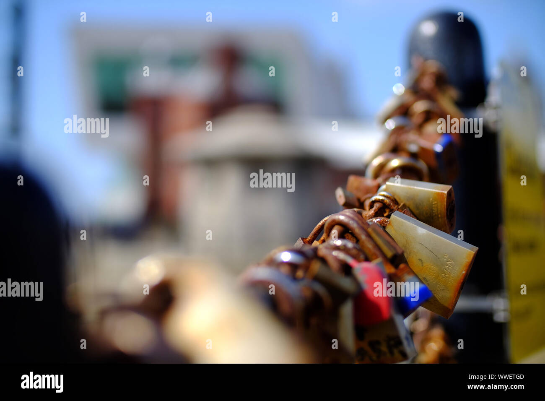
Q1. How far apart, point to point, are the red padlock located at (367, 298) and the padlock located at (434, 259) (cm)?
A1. 6.4 cm.

